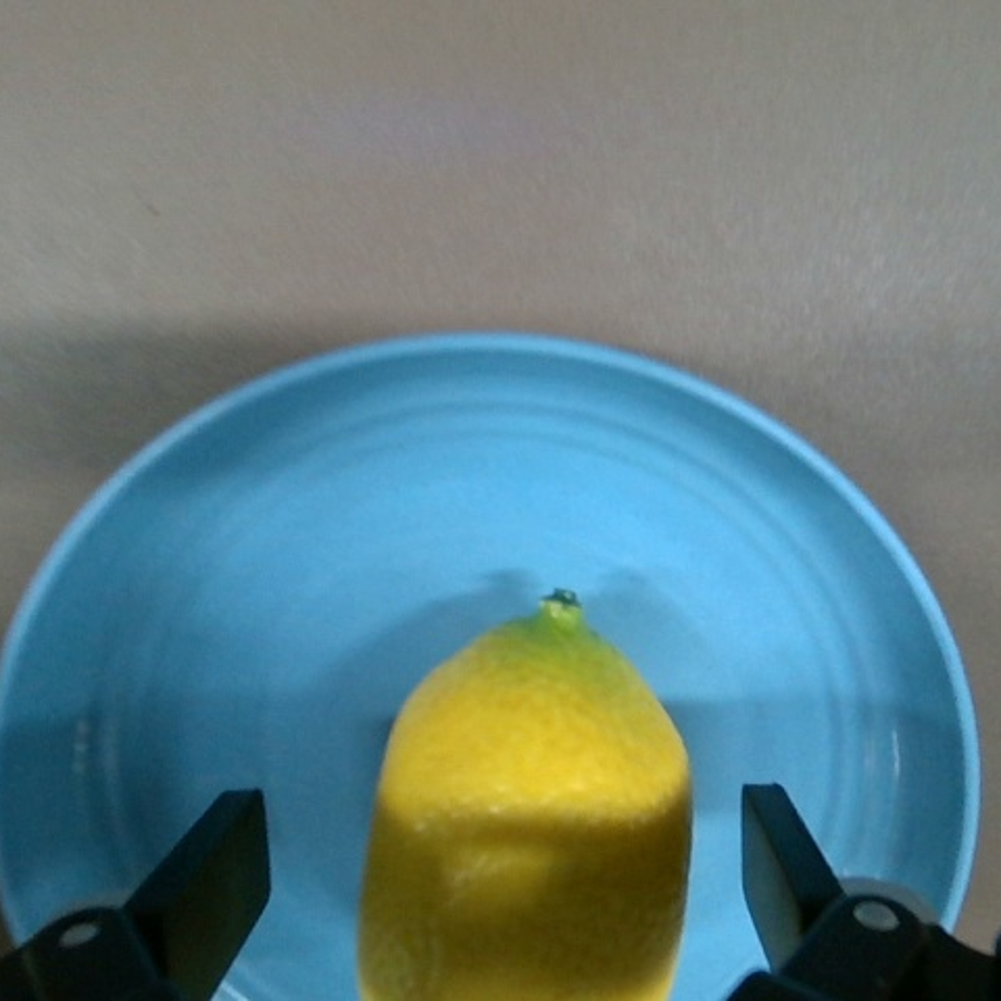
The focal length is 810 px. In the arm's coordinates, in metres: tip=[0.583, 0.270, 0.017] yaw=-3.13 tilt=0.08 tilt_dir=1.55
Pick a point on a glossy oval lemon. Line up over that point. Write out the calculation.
Glossy oval lemon: at (530, 814)
Spot straight below the gripper: (506, 797)
Error right in the picture ≈ 0.006 m
Error up in the picture ≈ 0.014 m (measured parallel to the ground, though from here the point appears below the landing spot)
Picture right, in the arm's axes = (cos(yaw), sin(yaw)) = (cos(-3.13), sin(-3.13)) = (-1.000, -0.012)
Picture up, in the arm's axes = (-sin(yaw), cos(yaw)) = (0.012, -1.000)
Move = error right · picture right + error up · picture up = 0.006 · (-1.000, -0.012) + 0.014 · (0.012, -1.000) = (-0.006, -0.014) m
Goal = tip + move = (0.583, 0.270) + (-0.006, -0.014) = (0.577, 0.256) m
Length of the move = √((-0.006)² + (-0.014)²) = 0.015 m
Lined up before moving (within 0.02 m)? 0.015 < 0.02, so yes
